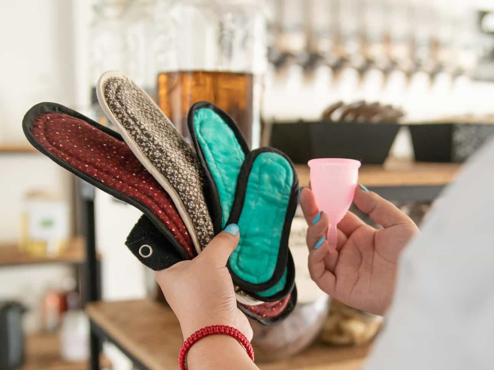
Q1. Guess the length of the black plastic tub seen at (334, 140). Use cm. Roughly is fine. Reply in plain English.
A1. Looks like 26 cm.

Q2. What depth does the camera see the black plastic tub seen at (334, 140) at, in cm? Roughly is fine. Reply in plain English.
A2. 144 cm or so.

